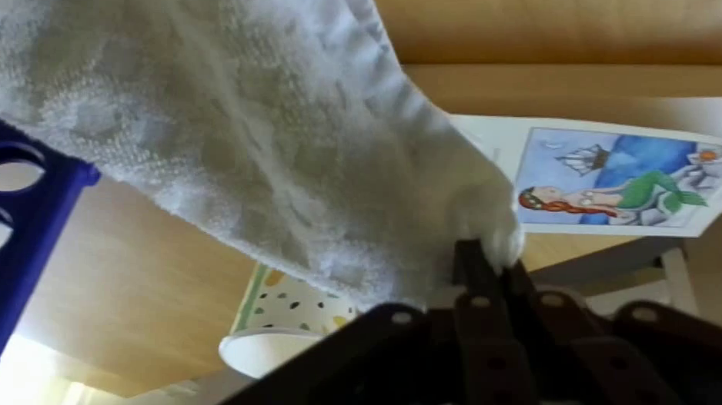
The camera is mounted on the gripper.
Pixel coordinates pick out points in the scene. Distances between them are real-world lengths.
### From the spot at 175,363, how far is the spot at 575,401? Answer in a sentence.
The spot at 175,363 and the spot at 575,401 sit about 0.721 metres from each other.

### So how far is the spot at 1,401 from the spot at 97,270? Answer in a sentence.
The estimated distance from the spot at 97,270 to the spot at 1,401 is 0.449 metres.

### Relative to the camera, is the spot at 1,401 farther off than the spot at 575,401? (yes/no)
yes

